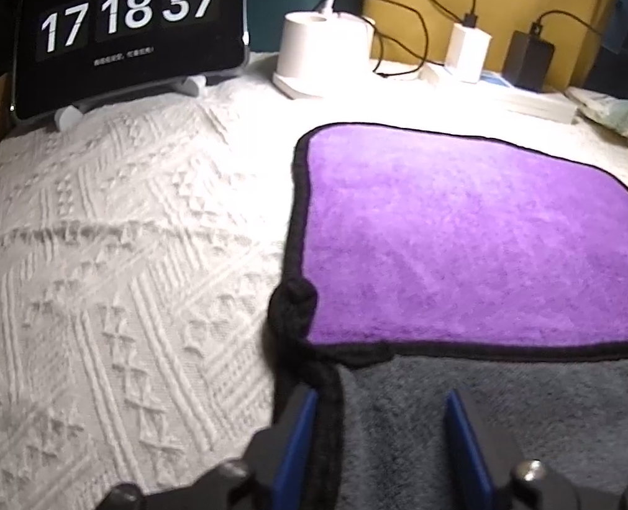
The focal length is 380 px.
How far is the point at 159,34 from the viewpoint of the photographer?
32.0 cm

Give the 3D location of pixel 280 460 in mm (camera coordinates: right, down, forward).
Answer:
(-9, 45, 77)

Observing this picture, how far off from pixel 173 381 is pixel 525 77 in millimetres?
452

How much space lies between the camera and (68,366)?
0.135 metres

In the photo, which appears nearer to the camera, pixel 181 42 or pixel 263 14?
pixel 181 42

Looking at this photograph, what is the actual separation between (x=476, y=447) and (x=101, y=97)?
0.411 meters

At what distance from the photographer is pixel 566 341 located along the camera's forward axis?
0.146 meters

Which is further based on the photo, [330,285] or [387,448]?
[330,285]

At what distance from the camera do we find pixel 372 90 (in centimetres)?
35.3

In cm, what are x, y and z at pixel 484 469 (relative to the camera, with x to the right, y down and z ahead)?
(3.7, 4.7, 6.8)

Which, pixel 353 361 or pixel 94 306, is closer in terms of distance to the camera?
pixel 353 361

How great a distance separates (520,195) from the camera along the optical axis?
0.770ft

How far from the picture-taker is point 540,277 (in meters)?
0.176

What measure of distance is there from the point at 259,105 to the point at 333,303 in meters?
0.227

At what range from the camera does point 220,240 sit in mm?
192

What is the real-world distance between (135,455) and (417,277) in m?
0.142

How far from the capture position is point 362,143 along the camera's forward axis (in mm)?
269
